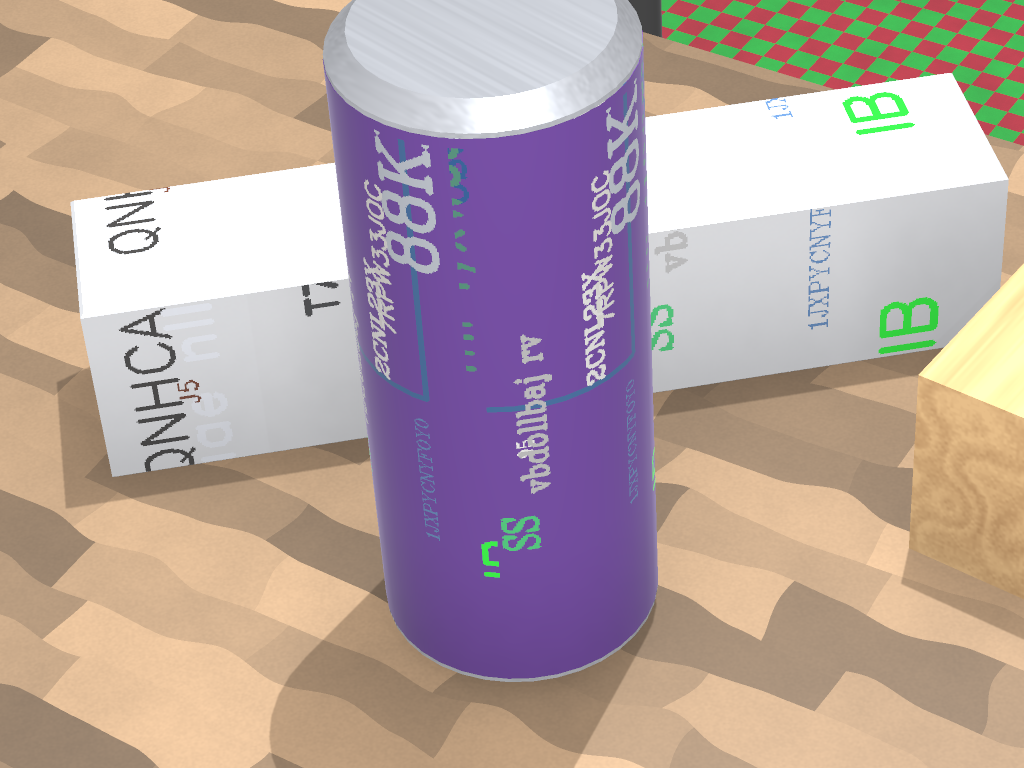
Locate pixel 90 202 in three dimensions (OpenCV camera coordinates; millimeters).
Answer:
(-88, -38, 569)

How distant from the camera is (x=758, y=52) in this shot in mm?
2217

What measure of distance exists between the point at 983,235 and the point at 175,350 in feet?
0.552

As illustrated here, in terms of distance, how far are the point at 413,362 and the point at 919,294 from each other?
0.149m

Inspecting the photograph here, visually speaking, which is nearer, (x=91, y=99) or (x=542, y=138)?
(x=542, y=138)

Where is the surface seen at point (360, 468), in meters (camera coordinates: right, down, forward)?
(-0.031, 0.018, 0.567)

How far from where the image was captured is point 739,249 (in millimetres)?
558

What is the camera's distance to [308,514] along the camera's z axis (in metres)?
0.558

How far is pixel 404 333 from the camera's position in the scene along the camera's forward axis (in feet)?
1.525

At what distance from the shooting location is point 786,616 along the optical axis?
528 mm

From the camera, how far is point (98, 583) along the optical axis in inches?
21.48

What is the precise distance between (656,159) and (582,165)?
12.9 cm

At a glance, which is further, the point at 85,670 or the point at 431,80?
the point at 85,670

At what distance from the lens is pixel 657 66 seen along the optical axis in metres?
0.674

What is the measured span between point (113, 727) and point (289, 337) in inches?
3.48

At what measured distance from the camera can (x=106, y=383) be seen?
21.74 inches

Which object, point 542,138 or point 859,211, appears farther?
point 859,211
